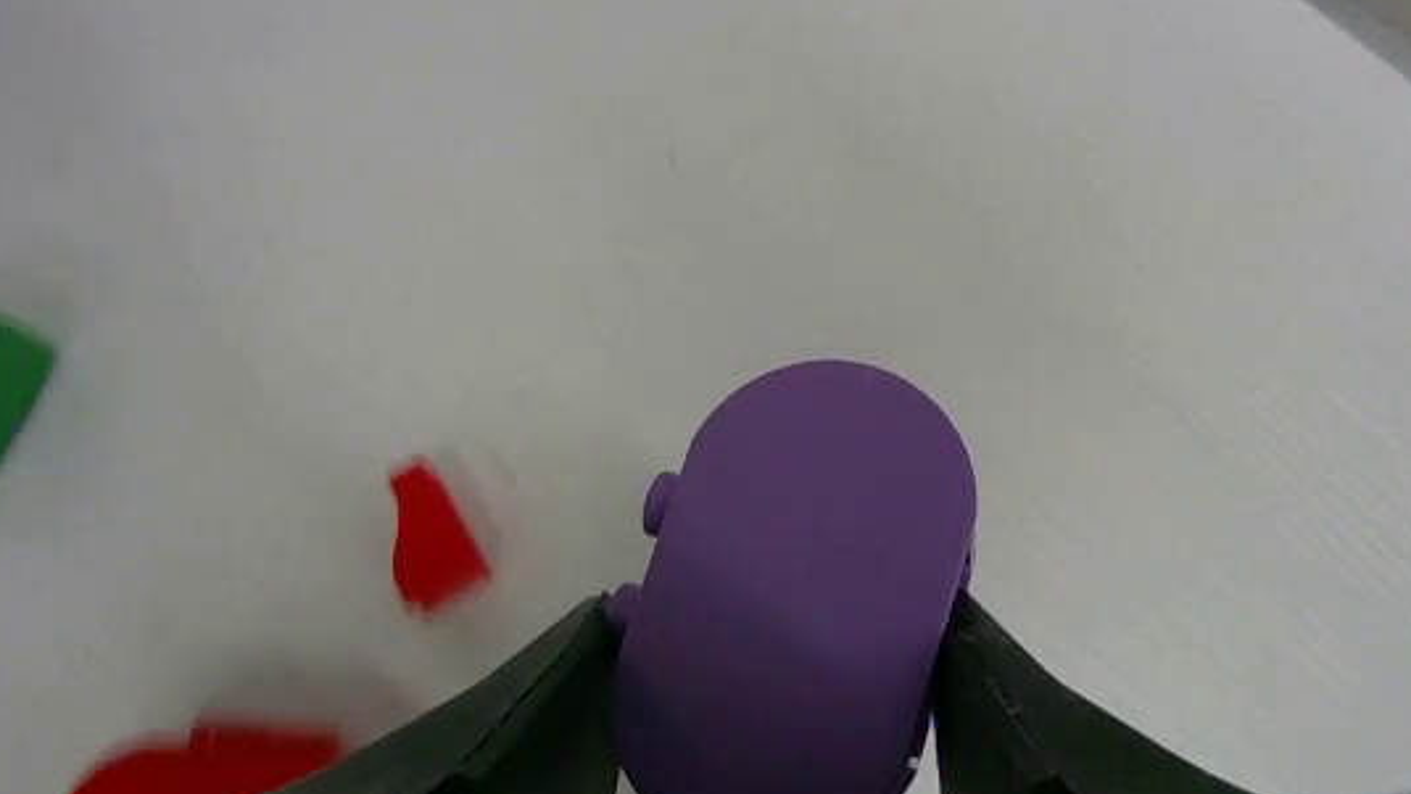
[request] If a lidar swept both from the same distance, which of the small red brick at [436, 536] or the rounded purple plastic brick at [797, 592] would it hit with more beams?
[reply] the rounded purple plastic brick
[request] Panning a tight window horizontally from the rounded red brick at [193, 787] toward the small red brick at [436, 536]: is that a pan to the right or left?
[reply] right
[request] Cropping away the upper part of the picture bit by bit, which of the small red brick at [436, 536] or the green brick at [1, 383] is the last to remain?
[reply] the small red brick
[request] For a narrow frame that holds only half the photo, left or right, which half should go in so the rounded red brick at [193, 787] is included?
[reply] left
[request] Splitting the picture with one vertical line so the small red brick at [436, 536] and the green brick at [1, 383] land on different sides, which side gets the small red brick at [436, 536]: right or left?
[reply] right
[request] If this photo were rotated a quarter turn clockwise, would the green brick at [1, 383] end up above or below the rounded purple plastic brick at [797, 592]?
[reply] above
